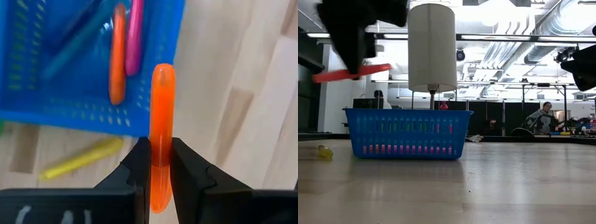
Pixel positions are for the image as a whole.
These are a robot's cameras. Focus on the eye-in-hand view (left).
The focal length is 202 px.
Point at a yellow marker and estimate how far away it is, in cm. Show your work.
Position in the image: (82, 157)
Edge pixels: (39, 175), (123, 140)
Apparent size = √((123 - 39)² + (175 - 140)²) = 91 px
Real size ≈ 8.8 cm
Distance = focal length · real size / apparent size = 202 · 8.8 / 91 = 19.5 cm
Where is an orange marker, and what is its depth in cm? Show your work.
Position in the image: (160, 131)
Edge pixels: (149, 138), (171, 138)
Apparent size = 171 - 149 = 22 px
Real size ≈ 1.1 cm
Distance = focal length · real size / apparent size = 202 · 1.1 / 22 = 10.1 cm
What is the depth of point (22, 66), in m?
0.15
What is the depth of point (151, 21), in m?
0.18
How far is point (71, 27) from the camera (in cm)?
17.4
